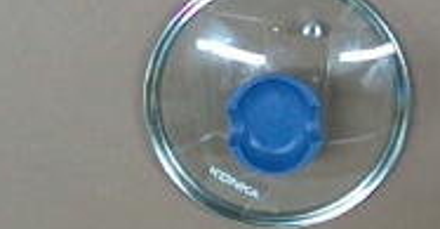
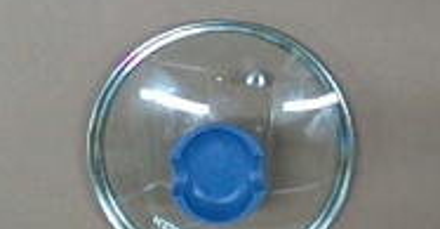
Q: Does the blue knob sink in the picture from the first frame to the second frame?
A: Yes.
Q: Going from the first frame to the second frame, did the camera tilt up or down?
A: Up.
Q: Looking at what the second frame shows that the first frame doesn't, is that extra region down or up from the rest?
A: Up.
